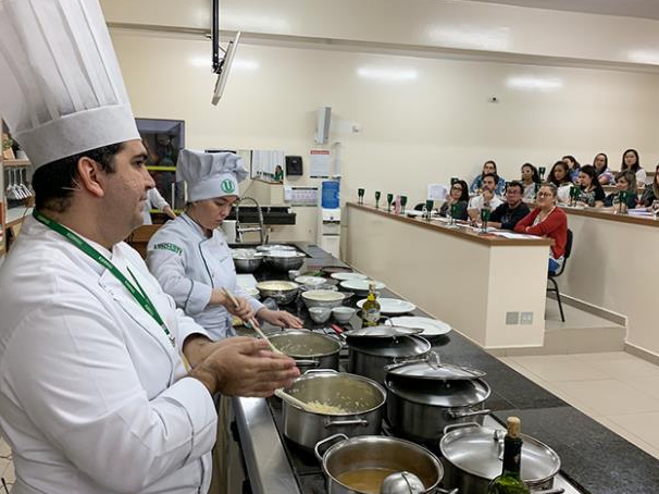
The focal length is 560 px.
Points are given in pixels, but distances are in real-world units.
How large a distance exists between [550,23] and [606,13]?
27.2 inches

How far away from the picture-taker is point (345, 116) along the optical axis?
25.5 feet

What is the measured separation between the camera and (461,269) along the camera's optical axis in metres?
4.74

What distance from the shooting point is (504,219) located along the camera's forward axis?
594cm

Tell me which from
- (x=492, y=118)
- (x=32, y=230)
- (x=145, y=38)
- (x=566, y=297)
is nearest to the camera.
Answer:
(x=32, y=230)

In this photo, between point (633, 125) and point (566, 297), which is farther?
point (633, 125)

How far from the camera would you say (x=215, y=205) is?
2199mm

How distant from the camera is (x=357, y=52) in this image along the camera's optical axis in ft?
25.2

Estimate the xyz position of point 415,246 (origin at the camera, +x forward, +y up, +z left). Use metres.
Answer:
(5.62, 0.01, -0.87)

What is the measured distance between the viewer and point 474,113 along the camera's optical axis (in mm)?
8193

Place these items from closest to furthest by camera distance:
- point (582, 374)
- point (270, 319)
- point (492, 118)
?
point (270, 319)
point (582, 374)
point (492, 118)

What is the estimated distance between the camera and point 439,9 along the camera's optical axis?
19.6 feet

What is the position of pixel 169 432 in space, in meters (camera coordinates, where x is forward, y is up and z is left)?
(0.90, -0.30, 0.26)

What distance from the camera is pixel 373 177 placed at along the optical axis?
8.01 metres

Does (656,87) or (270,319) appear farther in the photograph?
(656,87)

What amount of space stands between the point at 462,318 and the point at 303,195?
12.0 feet

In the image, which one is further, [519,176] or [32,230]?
[519,176]

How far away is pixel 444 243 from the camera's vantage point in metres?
5.03

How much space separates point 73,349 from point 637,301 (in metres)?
5.01

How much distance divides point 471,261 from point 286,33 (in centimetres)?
301

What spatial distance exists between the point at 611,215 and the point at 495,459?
4563mm

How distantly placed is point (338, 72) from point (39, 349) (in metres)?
7.35

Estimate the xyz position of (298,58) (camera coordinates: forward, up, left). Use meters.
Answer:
(7.51, 2.55, 0.42)
